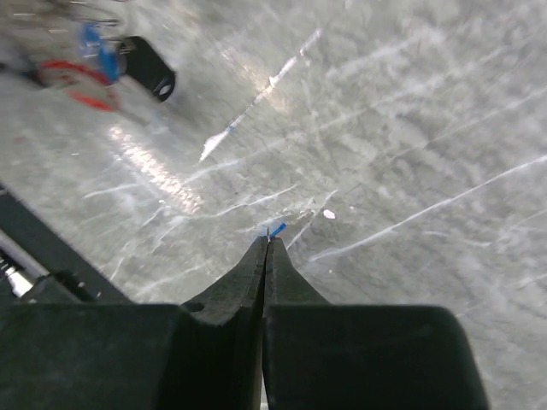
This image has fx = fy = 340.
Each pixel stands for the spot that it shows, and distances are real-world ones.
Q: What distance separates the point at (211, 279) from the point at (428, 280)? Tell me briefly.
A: 145 millimeters or so.
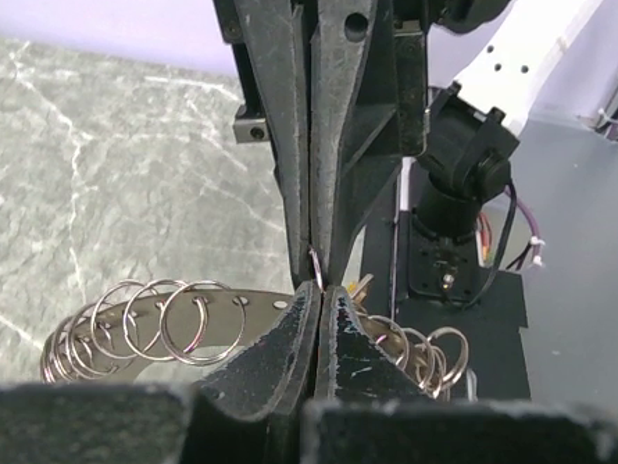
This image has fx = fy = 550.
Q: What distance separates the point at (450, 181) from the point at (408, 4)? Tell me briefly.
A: 302 millimeters or so.
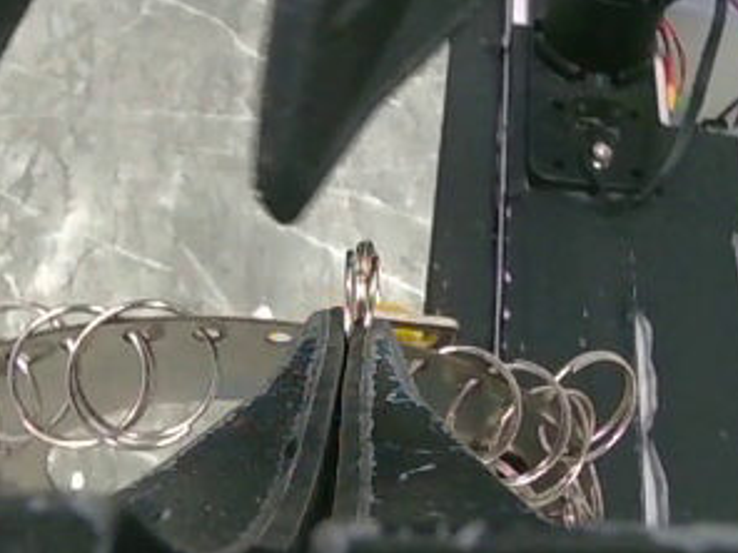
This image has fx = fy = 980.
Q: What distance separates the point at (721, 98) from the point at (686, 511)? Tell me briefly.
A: 242 millimeters or so.
